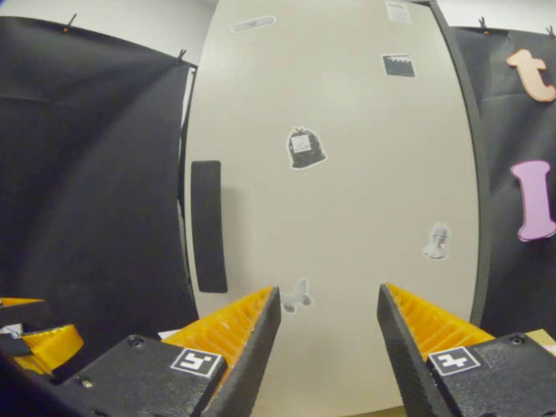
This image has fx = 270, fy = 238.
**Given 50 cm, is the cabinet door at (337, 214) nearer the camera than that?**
yes

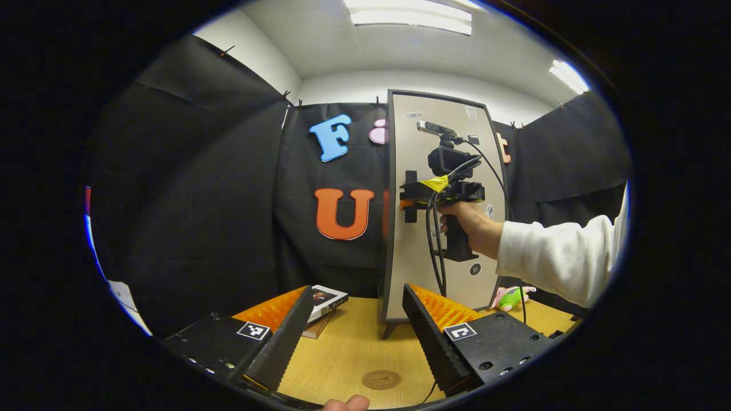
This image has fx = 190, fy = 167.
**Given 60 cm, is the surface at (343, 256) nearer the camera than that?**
no

